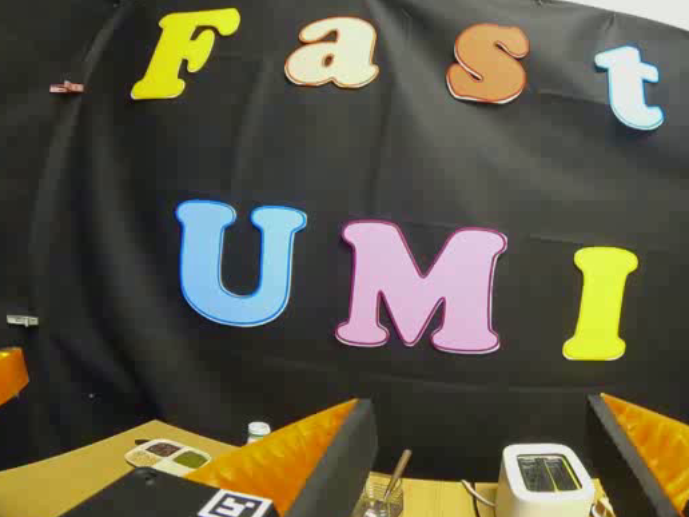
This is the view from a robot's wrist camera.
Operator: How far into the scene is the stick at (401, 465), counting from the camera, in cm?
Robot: 70.7 cm
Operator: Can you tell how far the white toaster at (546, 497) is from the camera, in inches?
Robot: 19.2 in
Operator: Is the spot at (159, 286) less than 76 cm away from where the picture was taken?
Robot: No
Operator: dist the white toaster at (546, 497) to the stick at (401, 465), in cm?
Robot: 28.4 cm
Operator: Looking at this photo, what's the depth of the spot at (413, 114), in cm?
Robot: 103.8 cm
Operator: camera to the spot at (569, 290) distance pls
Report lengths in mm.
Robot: 926 mm
